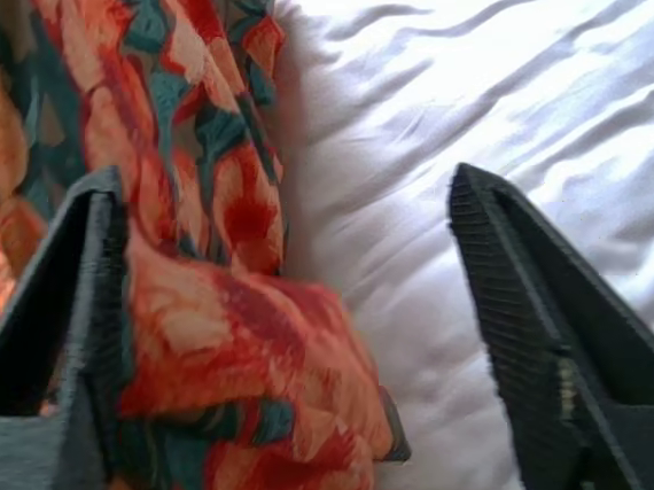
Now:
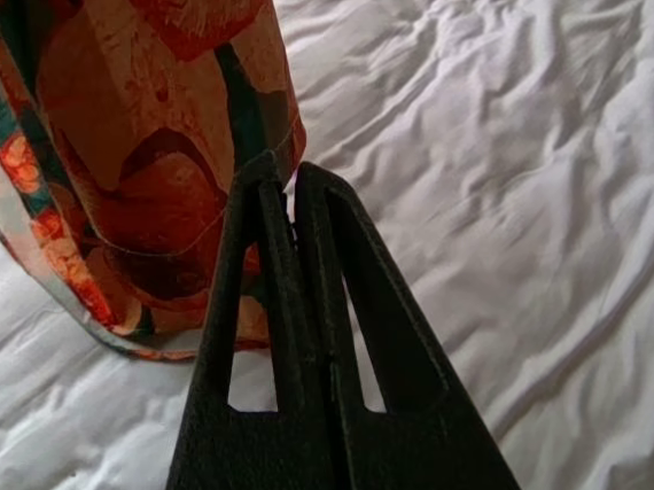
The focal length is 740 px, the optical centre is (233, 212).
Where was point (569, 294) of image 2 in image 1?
out of view
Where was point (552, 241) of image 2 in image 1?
out of view
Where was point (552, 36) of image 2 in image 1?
out of view
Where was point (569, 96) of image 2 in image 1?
out of view
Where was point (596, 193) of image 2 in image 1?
out of view
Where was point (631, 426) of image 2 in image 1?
out of view
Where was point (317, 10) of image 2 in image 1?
out of view
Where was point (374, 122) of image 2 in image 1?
out of view
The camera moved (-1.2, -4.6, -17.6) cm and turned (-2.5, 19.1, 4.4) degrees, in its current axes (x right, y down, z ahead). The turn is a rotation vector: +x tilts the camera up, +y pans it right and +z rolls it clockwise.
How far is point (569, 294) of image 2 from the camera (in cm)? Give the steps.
In image 1: out of view, so can't triangulate
Depth ≈ 57.6 cm
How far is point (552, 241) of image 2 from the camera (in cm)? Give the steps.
In image 1: out of view, so can't triangulate
Depth ≈ 59.4 cm
